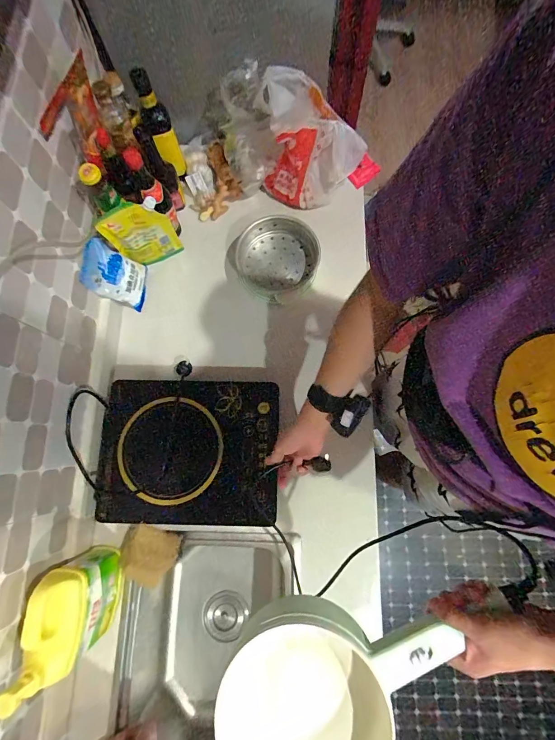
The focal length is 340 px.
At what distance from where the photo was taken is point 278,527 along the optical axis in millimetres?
697

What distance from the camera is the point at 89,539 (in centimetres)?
67.6

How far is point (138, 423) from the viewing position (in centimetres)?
68.6

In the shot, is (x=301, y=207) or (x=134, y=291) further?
(x=301, y=207)

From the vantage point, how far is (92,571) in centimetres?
57.6

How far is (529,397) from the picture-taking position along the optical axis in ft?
0.976

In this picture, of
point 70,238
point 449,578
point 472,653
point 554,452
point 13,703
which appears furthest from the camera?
point 449,578

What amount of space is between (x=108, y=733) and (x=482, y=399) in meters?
0.848

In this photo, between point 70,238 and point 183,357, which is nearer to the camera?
point 70,238

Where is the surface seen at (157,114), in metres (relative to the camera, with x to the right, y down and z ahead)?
(-0.249, -0.530, 0.712)

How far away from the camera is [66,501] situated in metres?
0.633

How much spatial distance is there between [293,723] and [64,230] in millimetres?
800

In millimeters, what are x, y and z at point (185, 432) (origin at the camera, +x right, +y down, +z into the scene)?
(-185, 125, 689)

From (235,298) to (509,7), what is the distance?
1.941 metres

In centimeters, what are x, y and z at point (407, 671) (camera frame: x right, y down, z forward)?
(14.3, 33.0, 37.5)

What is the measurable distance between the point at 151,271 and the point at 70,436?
40.8 centimetres

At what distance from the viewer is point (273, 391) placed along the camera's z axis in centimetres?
70.3

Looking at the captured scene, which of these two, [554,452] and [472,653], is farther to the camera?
[472,653]

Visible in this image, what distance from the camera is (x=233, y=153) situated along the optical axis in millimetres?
761

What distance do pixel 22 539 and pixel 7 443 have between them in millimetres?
157

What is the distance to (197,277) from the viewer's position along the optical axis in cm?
84.5

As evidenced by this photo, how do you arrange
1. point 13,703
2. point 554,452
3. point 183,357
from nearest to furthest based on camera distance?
1. point 554,452
2. point 13,703
3. point 183,357

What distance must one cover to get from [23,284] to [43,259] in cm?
6.9
